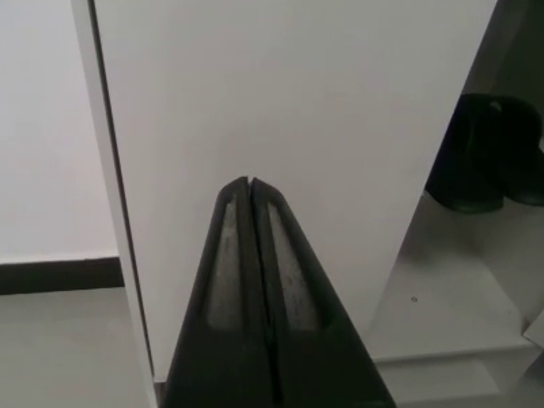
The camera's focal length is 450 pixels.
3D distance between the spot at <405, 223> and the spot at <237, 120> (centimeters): 19.2
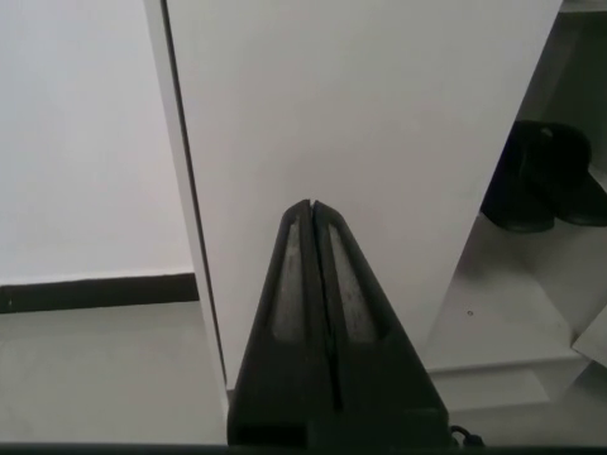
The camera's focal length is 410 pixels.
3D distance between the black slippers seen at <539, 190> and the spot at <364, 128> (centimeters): 29.1
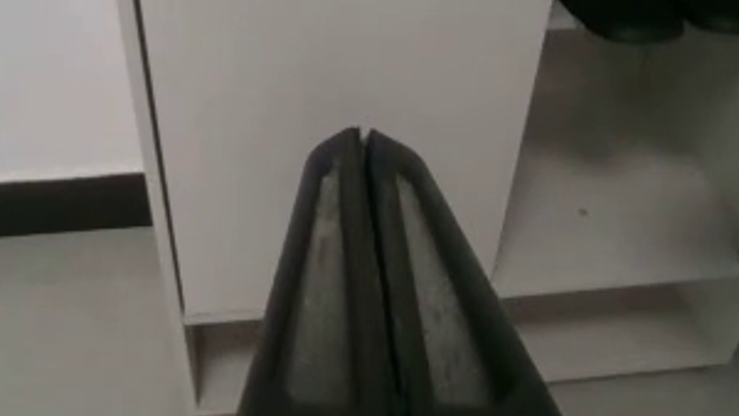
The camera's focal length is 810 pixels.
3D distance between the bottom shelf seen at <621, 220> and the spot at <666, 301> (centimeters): 15.4
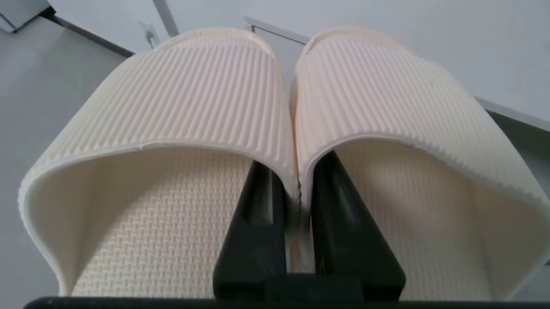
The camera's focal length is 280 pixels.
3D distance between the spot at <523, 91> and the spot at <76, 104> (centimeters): 168.2
